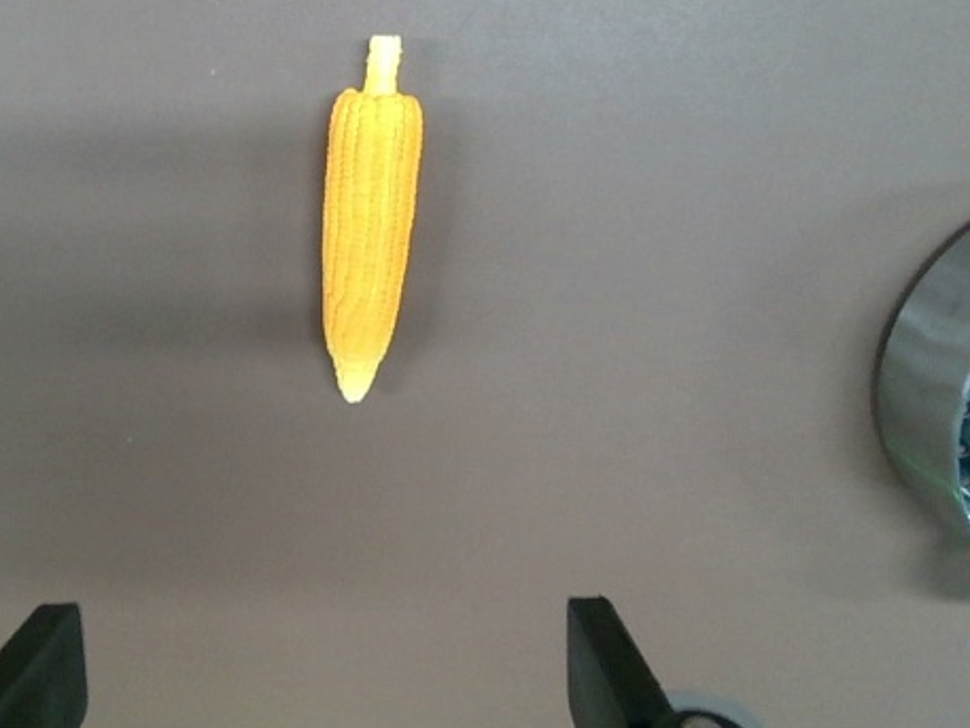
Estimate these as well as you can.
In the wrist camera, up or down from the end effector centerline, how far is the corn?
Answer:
7.4 cm up
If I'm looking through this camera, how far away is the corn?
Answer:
44.2 cm
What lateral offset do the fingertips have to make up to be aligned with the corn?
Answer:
0.8 cm right
